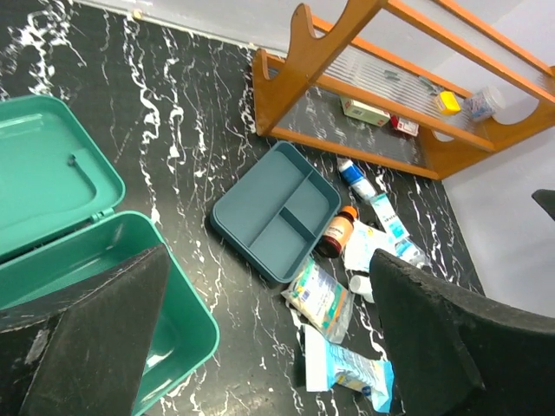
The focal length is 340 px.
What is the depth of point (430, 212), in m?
0.781
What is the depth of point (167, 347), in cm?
39.9
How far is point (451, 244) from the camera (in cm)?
77.8
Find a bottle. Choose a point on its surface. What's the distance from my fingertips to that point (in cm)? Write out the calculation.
Where the fingertips would meet: pixel (267, 253), depth ≈ 14.9 cm
Bottle: pixel (332, 243), depth ≈ 54.1 cm
Forward = object depth − fingertip depth = 54.1 − 14.9 = 39.2 cm
Right of the fingertips ≈ 9.9 cm
Down from the fingertips ≈ 3.3 cm
Straight-line distance = √(forward² + right² + down²) = √(39.2² + 9.9² + 3.3²) = 40.6 cm
